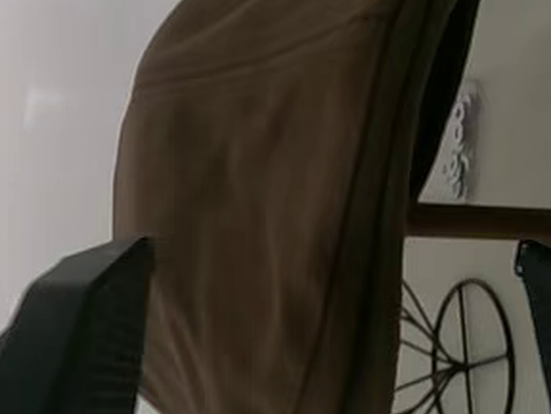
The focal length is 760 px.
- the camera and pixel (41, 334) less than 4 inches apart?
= yes
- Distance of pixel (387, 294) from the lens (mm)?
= 135
